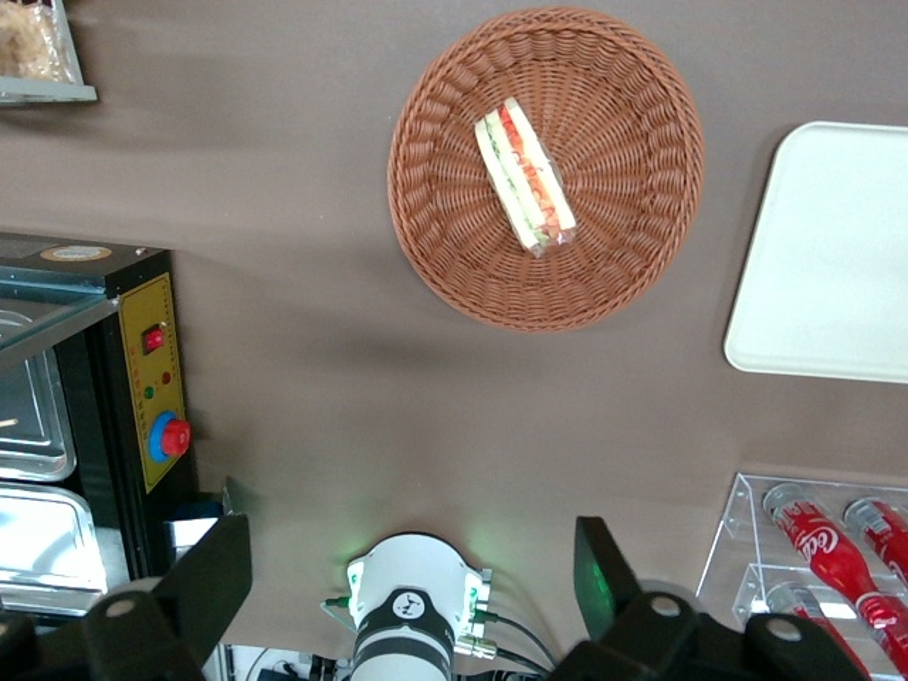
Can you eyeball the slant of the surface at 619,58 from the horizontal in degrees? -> 66°
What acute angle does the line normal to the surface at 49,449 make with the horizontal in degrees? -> 86°
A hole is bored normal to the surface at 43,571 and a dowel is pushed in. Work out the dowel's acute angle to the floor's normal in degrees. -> 2°
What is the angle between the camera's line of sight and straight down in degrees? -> 22°
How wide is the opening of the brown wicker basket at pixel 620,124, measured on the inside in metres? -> 0.273 metres
